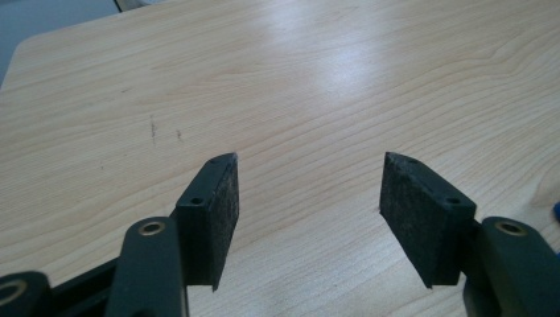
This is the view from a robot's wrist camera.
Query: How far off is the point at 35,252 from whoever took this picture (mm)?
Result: Approximately 182 millimetres.
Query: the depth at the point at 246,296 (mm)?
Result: Approximately 154 millimetres.
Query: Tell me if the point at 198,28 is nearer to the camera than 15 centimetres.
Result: No.
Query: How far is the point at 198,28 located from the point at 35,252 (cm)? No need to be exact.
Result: Approximately 29 centimetres.
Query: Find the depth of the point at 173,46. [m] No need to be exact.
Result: Approximately 0.33 metres.
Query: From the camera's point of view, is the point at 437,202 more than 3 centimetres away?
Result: Yes.
